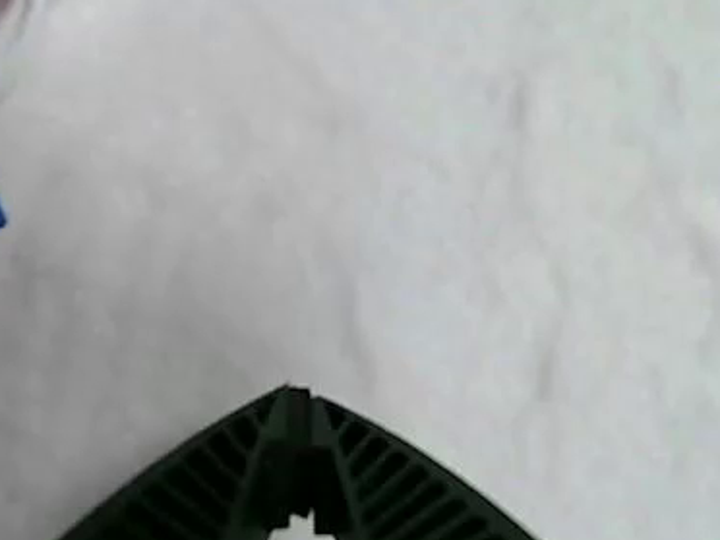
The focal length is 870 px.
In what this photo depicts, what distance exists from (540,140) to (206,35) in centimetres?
5.8

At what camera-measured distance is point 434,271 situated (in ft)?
0.47

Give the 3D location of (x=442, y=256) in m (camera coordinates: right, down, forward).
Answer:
(0.013, -0.002, 0.143)

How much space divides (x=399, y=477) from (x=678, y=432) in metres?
0.06

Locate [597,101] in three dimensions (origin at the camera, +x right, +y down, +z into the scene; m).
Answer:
(0.039, -0.027, 0.144)

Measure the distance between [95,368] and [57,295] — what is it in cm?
1.4

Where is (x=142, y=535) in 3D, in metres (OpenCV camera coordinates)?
(-0.024, 0.030, 0.097)

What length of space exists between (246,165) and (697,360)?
0.261 ft

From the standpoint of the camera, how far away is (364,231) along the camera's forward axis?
144mm

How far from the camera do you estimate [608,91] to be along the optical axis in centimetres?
14.4

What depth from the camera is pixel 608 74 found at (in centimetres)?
14.4

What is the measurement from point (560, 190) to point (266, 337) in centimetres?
5.4

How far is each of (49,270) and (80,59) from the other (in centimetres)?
3.6

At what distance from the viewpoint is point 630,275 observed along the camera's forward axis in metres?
0.14

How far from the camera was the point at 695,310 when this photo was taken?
14.1 cm

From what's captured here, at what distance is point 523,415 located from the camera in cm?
14.1

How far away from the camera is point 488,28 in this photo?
0.14m

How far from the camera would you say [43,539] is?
0.14 metres
